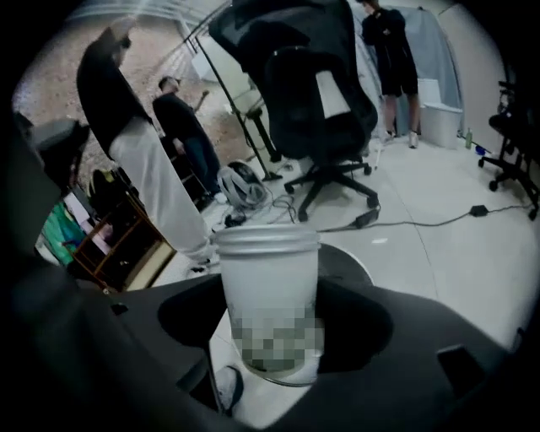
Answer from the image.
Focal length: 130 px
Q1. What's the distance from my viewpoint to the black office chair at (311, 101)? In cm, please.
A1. 32.2

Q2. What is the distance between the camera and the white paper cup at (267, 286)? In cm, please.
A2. 5.9

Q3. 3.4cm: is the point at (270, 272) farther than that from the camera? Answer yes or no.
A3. Yes

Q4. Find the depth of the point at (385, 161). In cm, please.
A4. 80.6

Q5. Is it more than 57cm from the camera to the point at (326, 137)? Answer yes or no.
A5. No

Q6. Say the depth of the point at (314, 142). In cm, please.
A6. 41.4

